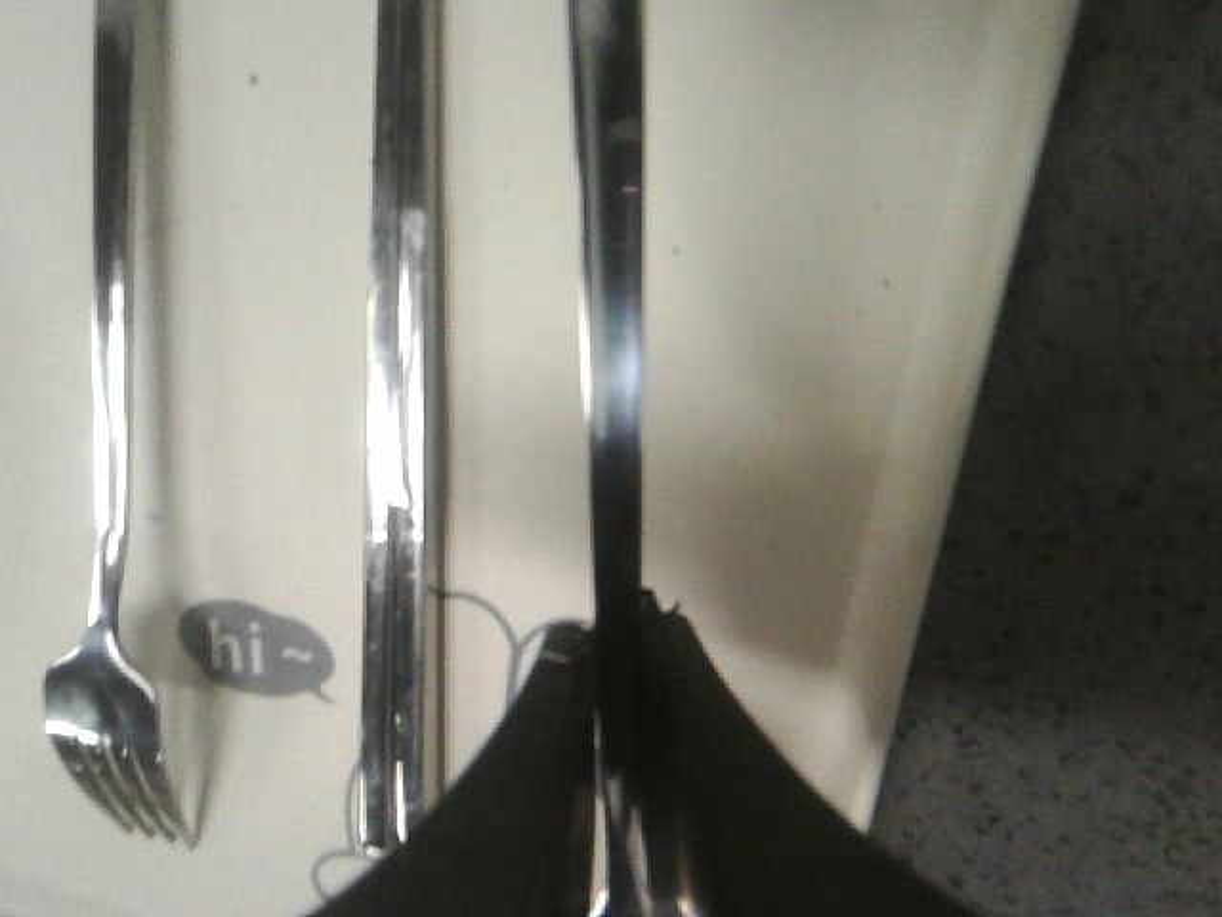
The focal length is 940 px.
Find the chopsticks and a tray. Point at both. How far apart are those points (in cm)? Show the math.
Chopsticks: at (398, 381), depth ≈ 16.2 cm
Tray: at (802, 287), depth ≈ 14.4 cm
Gap in the image plane ≈ 6.7 cm
Depth gap = 16.2 - 14.4 = 1.8 cm
Straight-line distance = √(gap in the image plane² + depth gap²) = √(6.7² + 1.8²) = 6.9 cm
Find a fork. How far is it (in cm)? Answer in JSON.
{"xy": [111, 381], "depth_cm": 17.4}
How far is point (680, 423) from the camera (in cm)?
15.3
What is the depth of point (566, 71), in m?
0.15
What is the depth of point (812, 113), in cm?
13.9
